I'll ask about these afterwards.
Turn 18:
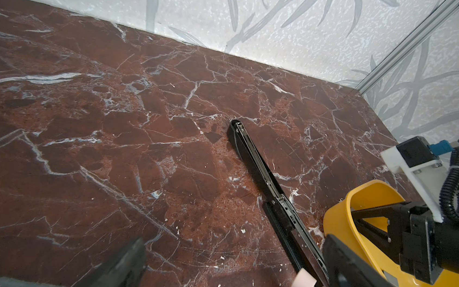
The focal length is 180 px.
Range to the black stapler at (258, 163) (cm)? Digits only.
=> 29.0
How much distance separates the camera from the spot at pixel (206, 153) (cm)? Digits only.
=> 29.7
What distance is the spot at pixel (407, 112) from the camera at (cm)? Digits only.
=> 62.7
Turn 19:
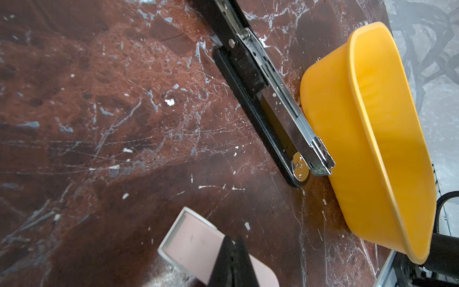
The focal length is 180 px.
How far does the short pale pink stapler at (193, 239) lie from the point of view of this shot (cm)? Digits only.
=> 10.5
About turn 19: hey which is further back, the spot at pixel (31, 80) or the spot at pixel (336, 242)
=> spot at pixel (336, 242)
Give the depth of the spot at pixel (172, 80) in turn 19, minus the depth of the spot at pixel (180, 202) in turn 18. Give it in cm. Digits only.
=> -10.4
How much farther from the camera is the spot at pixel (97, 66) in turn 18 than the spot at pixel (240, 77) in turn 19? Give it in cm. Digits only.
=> 15.6
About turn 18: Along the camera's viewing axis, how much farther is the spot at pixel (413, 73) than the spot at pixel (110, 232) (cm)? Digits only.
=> 41.7
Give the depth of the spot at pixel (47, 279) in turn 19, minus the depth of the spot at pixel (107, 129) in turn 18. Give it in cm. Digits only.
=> -16.7
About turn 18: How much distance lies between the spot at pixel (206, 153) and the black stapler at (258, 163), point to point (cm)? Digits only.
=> 8.5
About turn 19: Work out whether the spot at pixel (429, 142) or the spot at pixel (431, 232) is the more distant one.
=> spot at pixel (429, 142)
